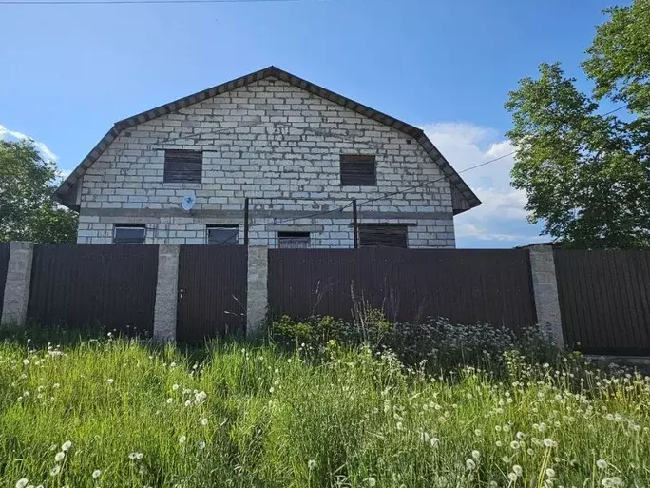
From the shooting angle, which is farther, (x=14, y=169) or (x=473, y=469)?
(x=14, y=169)

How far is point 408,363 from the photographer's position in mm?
6425

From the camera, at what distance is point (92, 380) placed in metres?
4.18

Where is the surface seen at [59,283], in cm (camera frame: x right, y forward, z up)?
(-502, 786, -75)

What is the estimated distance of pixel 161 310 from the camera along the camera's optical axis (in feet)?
26.0

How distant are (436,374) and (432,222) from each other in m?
7.89

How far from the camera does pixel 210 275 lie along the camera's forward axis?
8211mm

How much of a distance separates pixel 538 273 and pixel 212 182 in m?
8.25

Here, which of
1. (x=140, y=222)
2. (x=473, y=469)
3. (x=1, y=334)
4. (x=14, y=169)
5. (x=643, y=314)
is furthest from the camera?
(x=14, y=169)

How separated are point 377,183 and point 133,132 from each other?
7269mm

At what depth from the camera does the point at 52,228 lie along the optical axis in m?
20.7

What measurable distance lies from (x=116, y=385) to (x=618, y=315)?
859 cm

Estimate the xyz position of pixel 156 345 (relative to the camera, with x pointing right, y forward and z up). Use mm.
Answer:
(-2699, 6876, -1597)

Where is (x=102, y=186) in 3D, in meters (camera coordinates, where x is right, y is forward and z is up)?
(-6.25, 11.66, 1.60)

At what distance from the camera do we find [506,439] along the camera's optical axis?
2950 mm

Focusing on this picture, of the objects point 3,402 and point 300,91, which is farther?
point 300,91

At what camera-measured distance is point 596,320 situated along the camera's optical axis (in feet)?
29.0

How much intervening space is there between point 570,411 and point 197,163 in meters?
11.1

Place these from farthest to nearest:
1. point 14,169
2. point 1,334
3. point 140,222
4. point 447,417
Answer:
point 14,169, point 140,222, point 1,334, point 447,417

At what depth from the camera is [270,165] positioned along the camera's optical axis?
41.9 feet

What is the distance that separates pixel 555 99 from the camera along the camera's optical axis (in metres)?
15.4

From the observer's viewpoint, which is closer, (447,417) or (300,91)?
(447,417)

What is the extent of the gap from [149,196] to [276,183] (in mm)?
3599
